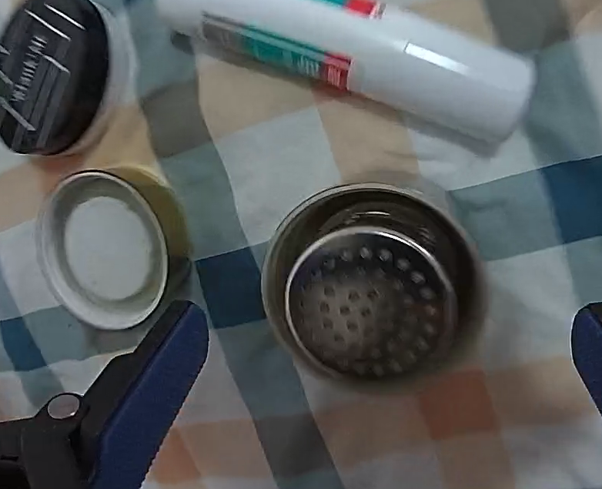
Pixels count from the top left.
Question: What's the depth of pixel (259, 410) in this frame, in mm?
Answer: The camera is 220 mm from pixel (259, 410).

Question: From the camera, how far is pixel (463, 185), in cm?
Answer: Its depth is about 18 cm.

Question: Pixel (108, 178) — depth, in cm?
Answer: Roughly 20 cm.

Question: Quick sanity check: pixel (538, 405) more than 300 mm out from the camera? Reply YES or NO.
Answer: NO

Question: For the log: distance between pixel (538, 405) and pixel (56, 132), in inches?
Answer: Close to 10 in.

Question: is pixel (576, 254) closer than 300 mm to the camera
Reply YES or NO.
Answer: YES

